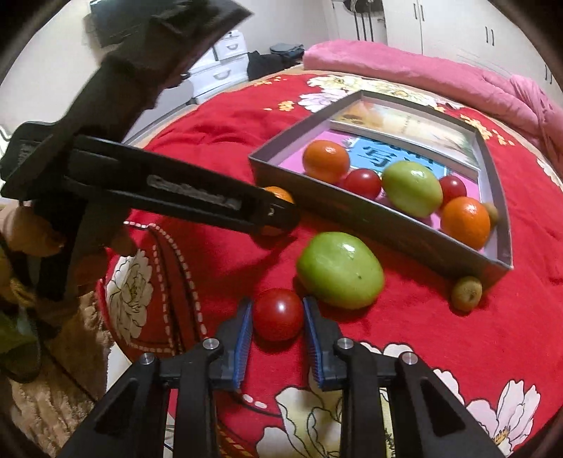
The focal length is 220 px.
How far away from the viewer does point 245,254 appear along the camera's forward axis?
15.8 cm

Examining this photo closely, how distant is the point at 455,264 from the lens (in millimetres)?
106

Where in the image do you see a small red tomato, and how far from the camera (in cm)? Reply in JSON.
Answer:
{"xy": [278, 314], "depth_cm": 10.4}

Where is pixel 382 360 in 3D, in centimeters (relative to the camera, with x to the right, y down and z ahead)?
(4.0, 4.4, 6.8)

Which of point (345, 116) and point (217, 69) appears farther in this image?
point (217, 69)

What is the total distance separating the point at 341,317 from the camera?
0.12 metres

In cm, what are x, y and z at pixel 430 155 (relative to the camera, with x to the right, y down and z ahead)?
(17.5, -10.5, 18.9)

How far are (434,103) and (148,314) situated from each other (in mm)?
588

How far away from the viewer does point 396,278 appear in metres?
0.13

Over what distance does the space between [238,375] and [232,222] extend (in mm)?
60

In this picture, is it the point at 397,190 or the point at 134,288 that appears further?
the point at 134,288

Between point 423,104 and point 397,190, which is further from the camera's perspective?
point 423,104

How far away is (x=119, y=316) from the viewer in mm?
159

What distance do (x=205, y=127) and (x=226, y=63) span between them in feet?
4.15

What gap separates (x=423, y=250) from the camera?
11.9 cm

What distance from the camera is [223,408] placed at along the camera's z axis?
0.10 meters

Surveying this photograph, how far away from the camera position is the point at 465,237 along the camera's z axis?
3.97 inches

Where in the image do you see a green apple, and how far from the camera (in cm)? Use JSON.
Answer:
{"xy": [340, 270], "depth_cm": 11.1}

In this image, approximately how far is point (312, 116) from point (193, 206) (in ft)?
0.73
